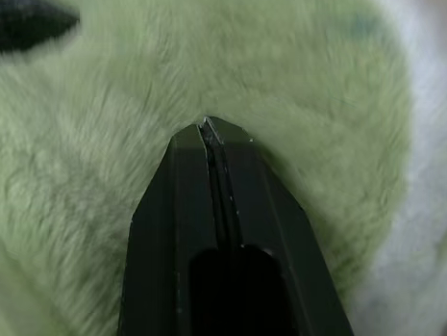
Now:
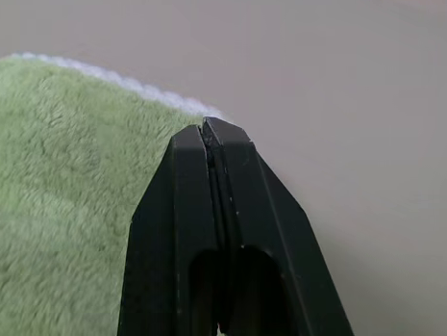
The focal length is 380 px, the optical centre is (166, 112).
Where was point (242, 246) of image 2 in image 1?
on the gripper
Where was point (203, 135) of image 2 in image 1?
on the gripper
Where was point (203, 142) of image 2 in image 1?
on the gripper
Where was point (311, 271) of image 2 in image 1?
on the gripper
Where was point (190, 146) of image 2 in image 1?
on the gripper
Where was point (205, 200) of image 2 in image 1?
on the gripper
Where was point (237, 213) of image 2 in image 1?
on the gripper
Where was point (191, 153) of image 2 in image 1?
on the gripper
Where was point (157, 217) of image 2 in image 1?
on the gripper
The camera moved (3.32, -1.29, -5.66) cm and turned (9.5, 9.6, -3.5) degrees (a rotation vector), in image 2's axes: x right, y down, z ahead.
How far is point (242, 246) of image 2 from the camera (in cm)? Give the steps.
In image 1: it moves with the camera, so can't triangulate
Depth by eye ≈ 5.8 cm
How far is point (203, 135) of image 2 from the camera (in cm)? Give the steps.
In image 1: it moves with the camera, so can't triangulate
Depth by eye ≈ 8.8 cm
